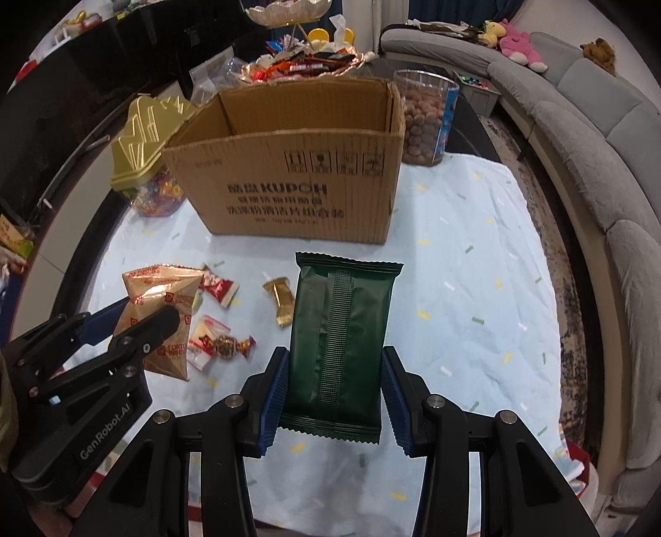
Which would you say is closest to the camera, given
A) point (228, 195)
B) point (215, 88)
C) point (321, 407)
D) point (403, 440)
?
point (403, 440)

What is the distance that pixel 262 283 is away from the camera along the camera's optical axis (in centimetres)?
28.7

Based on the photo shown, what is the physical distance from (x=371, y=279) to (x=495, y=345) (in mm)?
207

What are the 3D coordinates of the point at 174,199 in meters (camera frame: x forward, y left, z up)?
(0.345, 0.266, 0.141)

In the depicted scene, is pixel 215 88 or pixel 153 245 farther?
pixel 215 88

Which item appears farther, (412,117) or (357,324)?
(412,117)

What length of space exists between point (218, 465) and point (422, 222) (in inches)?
12.77

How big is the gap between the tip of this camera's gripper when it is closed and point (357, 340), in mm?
20

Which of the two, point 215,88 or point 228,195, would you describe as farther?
point 215,88

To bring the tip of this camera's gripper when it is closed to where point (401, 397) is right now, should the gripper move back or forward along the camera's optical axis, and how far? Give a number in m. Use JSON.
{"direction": "back", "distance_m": 0.049}

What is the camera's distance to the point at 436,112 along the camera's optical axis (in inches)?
10.91

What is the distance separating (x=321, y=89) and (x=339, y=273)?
0.265 metres

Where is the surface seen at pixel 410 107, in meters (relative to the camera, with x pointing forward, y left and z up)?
(0.286, -0.108, 0.250)

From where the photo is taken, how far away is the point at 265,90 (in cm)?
24.8

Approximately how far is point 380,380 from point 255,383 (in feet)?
0.185

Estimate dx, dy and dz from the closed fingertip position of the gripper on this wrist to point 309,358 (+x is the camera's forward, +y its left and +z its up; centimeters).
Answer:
(-1.4, 1.3, 0.2)

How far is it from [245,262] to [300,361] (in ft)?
0.713

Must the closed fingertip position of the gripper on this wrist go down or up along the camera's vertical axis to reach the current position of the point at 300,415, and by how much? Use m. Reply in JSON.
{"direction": "down", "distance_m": 0.026}

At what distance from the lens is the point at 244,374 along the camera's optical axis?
9.51 inches

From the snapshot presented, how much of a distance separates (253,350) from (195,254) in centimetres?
16.5

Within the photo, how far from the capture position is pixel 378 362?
4.44 inches

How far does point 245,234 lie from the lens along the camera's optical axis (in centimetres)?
31.3

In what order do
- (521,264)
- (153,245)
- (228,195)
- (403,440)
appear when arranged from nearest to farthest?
1. (403,440)
2. (228,195)
3. (521,264)
4. (153,245)

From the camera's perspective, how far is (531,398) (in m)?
0.202

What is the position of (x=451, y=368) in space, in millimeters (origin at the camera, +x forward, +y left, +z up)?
(230, -119, -85)

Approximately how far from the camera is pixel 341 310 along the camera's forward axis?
4.69 inches

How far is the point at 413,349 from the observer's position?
24.3 centimetres
